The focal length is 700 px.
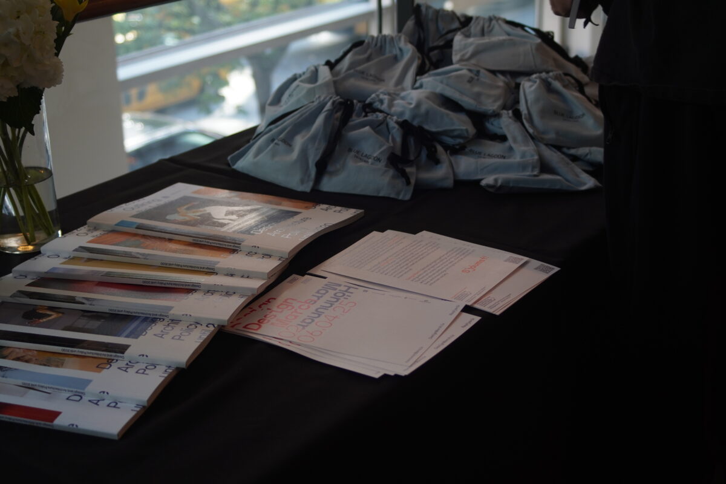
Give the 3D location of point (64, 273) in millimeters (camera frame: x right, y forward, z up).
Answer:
(-428, 1002, -45)

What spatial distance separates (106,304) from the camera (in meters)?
0.92

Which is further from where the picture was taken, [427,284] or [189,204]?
[189,204]

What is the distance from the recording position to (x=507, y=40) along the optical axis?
161 centimetres

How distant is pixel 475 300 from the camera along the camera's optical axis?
3.16 feet

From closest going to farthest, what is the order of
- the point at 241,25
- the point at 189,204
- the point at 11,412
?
the point at 11,412 < the point at 189,204 < the point at 241,25

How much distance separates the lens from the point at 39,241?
3.68 feet

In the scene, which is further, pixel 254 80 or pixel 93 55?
pixel 254 80

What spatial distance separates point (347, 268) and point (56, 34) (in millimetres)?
541

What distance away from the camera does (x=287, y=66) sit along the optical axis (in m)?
3.47

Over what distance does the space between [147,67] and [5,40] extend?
6.23ft

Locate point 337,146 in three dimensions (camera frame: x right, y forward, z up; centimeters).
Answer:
(-5, 142, 19)

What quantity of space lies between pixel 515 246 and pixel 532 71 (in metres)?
0.61

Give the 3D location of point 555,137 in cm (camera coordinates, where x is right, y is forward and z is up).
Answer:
(39, 142, 21)

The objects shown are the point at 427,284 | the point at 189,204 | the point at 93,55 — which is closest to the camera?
the point at 427,284

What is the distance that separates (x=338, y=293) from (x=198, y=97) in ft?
8.54

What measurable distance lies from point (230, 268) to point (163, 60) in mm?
2086

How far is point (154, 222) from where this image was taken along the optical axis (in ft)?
3.73

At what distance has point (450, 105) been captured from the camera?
1.50 metres

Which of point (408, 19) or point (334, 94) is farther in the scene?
point (408, 19)

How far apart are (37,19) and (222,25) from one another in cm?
241

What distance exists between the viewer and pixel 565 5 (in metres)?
1.25

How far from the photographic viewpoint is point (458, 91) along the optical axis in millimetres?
1492
